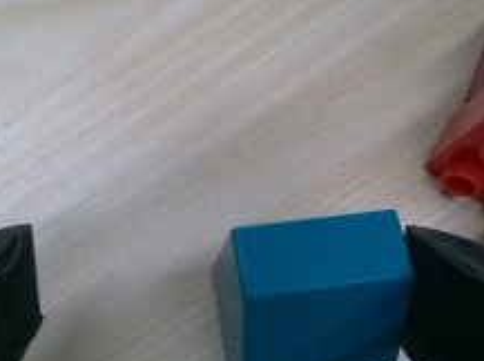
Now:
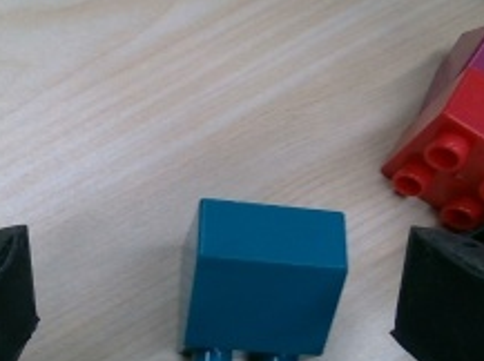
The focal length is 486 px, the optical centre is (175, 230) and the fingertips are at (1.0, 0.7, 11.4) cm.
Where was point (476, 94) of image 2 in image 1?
out of view
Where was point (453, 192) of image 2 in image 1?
out of view
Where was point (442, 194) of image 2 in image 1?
out of view
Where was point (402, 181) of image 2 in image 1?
[452, 181]
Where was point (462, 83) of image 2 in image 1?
out of view
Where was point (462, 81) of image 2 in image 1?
out of view
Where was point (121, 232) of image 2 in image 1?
[136, 256]
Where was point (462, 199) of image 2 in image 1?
out of view
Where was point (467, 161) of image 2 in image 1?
out of view
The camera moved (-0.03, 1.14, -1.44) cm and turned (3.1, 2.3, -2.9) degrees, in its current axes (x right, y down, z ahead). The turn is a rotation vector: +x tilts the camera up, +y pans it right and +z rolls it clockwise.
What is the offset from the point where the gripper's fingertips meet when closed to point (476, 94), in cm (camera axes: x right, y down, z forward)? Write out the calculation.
Same point in image 1: out of view, so can't triangulate
Estimated depth ≈ 11.9 cm
Right of the camera = (x - centre x) · depth / focal length = (476 - 175) · 11.9 / 486 = 7.4 cm
Down from the camera = (y - centre y) · depth / focal length = (94 - 230) · 11.9 / 486 = -3.3 cm
Offset = (right, down, depth) - fingertips = (7.4, -3.3, 11.9) - (1.0, 0.7, 11.4) = (6.4, -4.0, 0.5) cm
Between the fingers? no
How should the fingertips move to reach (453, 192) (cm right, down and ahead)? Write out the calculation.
Same point in image 1: out of view, so can't triangulate
Estimated depth ≈ 13.3 cm
Right of the camera = (x - centre x) · depth / focal length = (453 - 175) · 13.3 / 486 = 7.6 cm
Down from the camera = (y - centre y) · depth / focal length = (192 - 230) · 13.3 / 486 = -1.0 cm
Offset = (right, down, depth) - fingertips = (7.6, -1.0, 13.3) - (1.0, 0.7, 11.4) = (6.6, -1.7, 1.9) cm
Between the fingers? no
